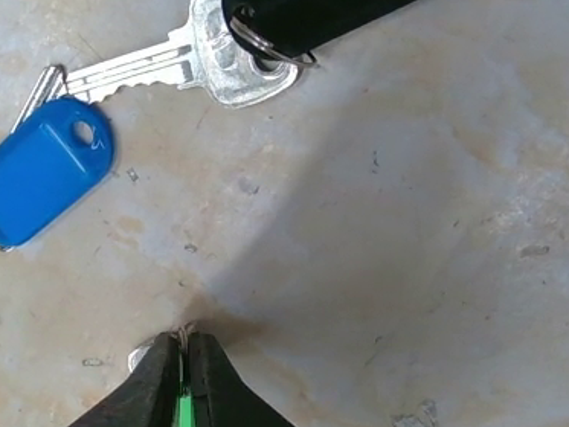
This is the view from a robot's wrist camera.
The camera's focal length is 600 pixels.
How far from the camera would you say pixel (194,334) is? Around 5.6 inches.
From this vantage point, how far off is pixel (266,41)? Looks like 4.7 inches.
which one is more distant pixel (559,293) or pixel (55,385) It would be pixel (55,385).
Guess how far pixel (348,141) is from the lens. It's 5.0 inches away.
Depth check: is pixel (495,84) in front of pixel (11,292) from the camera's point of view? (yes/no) Yes.
